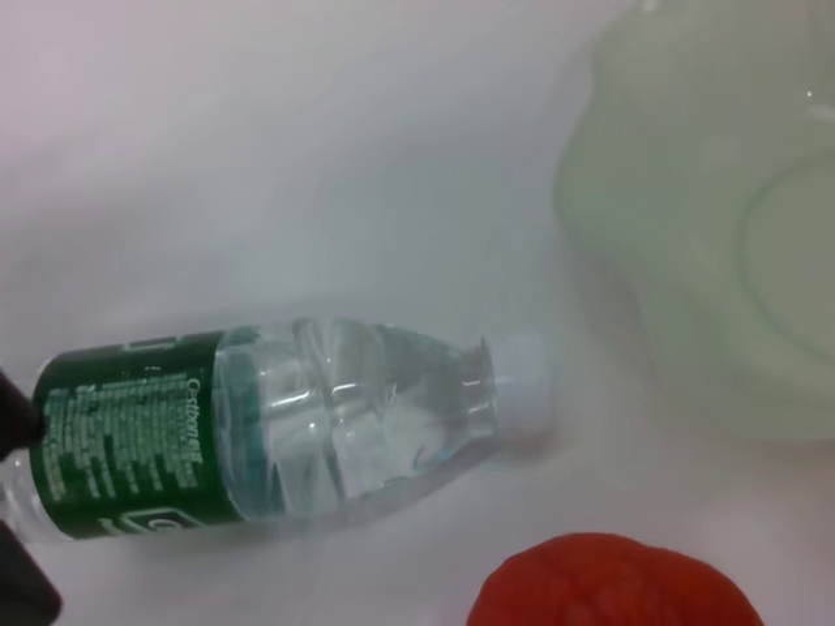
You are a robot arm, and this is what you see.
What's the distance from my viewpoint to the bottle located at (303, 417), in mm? About 226 mm.
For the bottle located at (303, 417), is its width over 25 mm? Yes.
